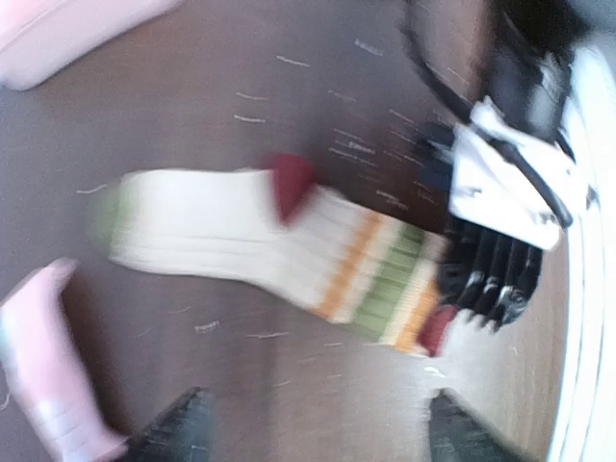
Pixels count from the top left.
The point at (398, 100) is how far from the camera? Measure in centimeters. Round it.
About 24 centimeters.
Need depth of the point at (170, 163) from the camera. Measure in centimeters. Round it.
Around 23 centimeters.
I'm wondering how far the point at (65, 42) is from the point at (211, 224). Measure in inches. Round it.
It comes to 11 inches.
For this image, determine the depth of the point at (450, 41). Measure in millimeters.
Maybe 252 millimeters.
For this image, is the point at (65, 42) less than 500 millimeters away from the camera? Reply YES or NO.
YES
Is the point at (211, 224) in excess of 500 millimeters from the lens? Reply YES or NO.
NO
